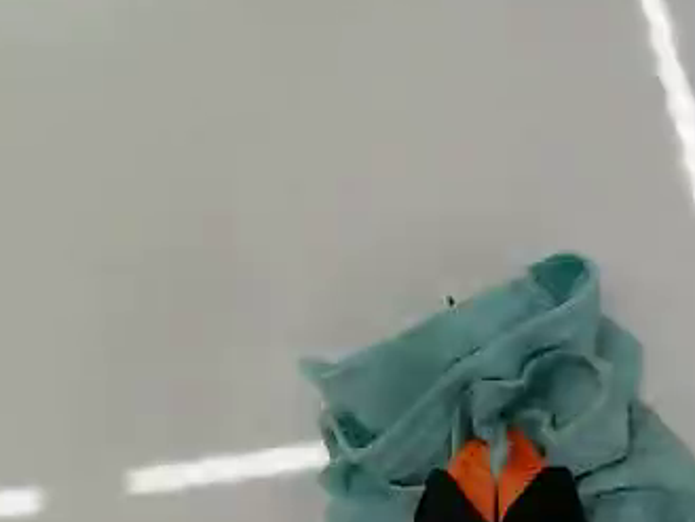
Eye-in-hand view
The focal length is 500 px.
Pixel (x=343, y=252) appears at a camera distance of 273 mm.
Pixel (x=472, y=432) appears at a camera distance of 170 mm.
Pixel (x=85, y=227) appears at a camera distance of 324 mm.
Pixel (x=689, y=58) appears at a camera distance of 268 mm.
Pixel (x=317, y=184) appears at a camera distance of 296 mm.
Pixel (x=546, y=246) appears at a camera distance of 242 mm.
